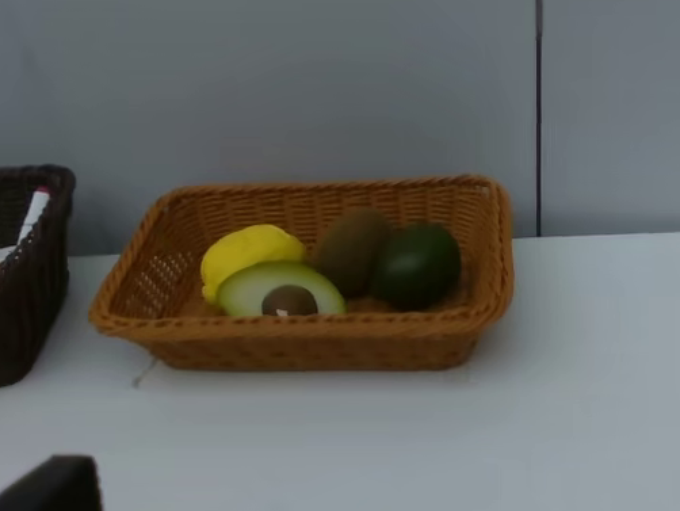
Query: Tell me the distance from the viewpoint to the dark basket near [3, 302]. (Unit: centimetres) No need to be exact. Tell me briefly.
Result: The camera sees the dark basket near [3, 302] at a depth of 57 centimetres.
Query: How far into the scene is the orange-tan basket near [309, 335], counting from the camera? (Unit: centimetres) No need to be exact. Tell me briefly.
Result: The distance from the camera to the orange-tan basket near [309, 335] is 53 centimetres.
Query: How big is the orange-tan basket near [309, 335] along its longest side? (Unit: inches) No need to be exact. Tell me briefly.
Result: Along its longest axis, the orange-tan basket near [309, 335] measures 11 inches.
